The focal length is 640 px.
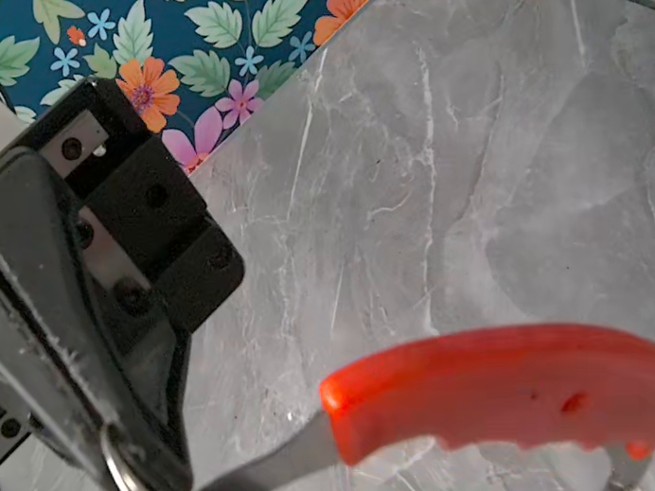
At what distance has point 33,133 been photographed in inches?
6.46

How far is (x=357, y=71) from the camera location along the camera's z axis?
2.172ft

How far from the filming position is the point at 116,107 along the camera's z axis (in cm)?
16.9

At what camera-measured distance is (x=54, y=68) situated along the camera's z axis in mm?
631

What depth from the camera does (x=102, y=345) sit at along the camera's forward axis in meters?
0.111

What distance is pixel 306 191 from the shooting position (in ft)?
1.998

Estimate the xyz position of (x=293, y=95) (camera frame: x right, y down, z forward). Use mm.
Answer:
(-40, -152, 689)

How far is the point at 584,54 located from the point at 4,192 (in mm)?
509

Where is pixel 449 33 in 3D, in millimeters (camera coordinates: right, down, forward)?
(105, -186, 628)

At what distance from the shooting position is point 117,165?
0.167 metres

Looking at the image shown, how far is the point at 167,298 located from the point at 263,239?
428mm

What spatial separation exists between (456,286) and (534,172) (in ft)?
0.326

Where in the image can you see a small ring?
(123, 470)

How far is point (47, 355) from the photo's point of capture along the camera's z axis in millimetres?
110
